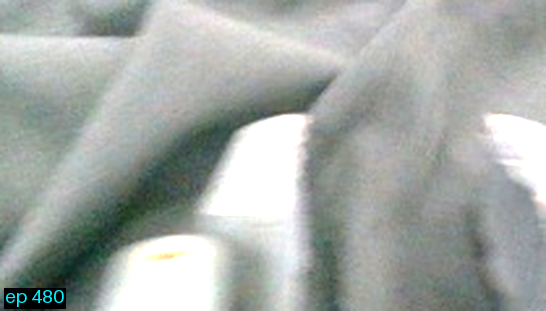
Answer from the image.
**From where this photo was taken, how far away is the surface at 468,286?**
About 10.1 cm

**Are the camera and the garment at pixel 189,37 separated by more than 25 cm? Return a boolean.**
False

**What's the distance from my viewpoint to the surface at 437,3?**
About 13.2 cm

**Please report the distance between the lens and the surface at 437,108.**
About 12.0 cm

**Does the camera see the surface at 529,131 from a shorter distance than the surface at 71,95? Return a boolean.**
True

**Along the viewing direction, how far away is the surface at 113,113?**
About 11.2 cm

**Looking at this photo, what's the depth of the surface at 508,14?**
About 13.2 cm

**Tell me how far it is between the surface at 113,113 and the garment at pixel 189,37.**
About 2.4 cm

